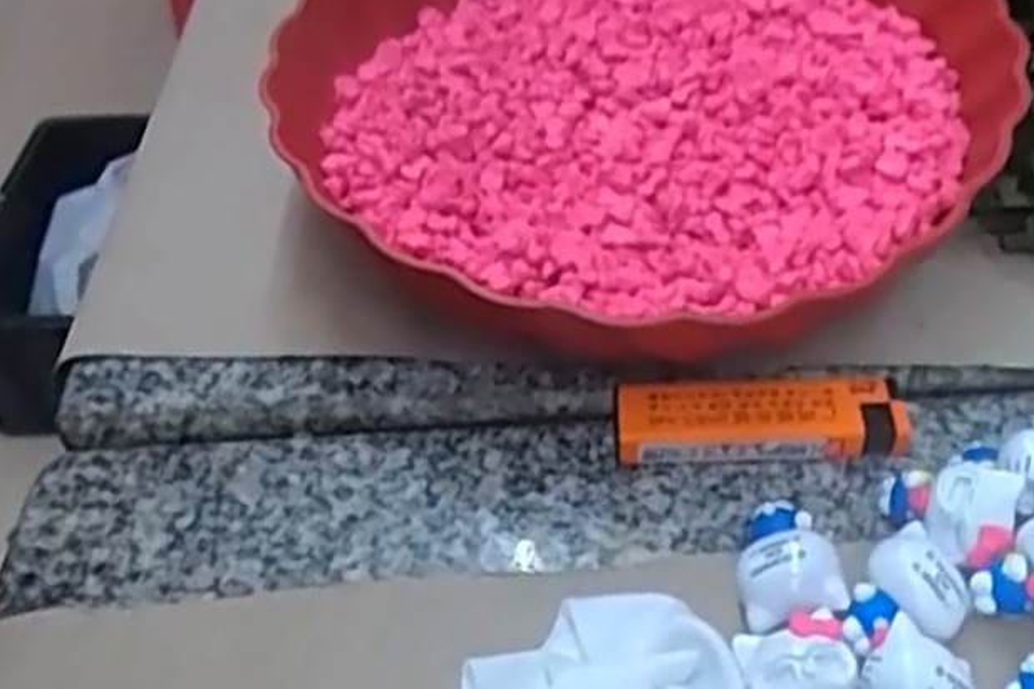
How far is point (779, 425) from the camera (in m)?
0.325
